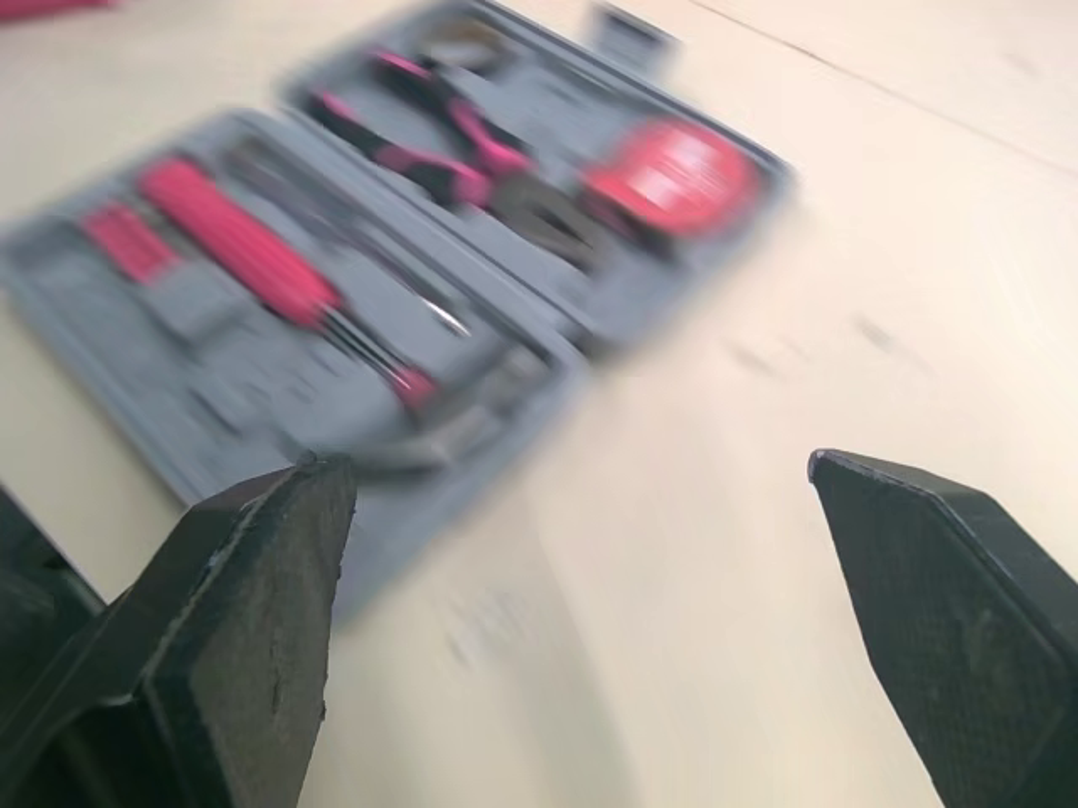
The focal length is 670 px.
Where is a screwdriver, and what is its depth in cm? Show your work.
Position in the image: (278, 276)
Endpoints: (268, 307), (306, 263)
Size in the image = √((306 − 268)² + (307 − 263)²) = 58 px
Actual size ≈ 2.0 cm
Depth = focal length × actual size ÷ size in the image = 670 × 2.0 ÷ 58 = 23.1 cm
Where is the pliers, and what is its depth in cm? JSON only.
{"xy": [496, 180], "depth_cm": 24.9}
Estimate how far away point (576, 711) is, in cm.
16.5
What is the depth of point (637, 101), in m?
0.274
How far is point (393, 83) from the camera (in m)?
0.281
